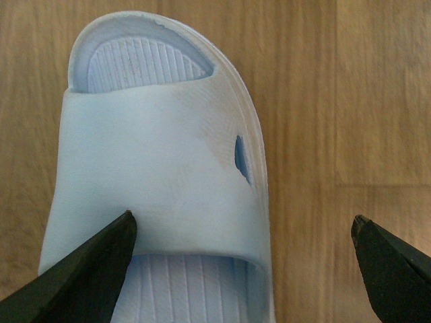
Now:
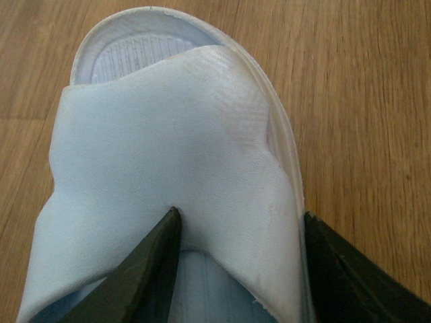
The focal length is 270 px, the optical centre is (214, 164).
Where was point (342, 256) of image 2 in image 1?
on the gripper
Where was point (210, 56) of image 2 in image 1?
moved
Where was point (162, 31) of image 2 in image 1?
moved
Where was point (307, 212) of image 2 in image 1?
on the gripper
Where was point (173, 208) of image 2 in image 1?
on the gripper
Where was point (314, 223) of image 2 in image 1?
on the gripper
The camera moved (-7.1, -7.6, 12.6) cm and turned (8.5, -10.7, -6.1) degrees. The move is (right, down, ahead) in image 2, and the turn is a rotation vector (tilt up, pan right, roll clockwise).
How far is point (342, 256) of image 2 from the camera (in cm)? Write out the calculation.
In image 1: it moves with the camera, so can't triangulate
Depth by eye ≈ 7.1 cm
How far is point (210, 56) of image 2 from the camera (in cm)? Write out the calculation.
In image 1: it moved, so can't triangulate
Depth by eye ≈ 9.6 cm
